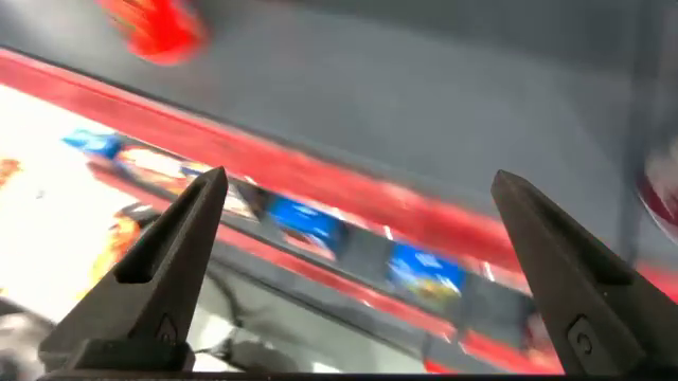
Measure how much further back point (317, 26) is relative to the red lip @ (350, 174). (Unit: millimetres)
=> Around 70 millimetres deeper.
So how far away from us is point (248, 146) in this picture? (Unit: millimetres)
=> Depth: 257 millimetres.
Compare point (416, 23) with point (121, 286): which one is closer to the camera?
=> Point (121, 286) is closer.
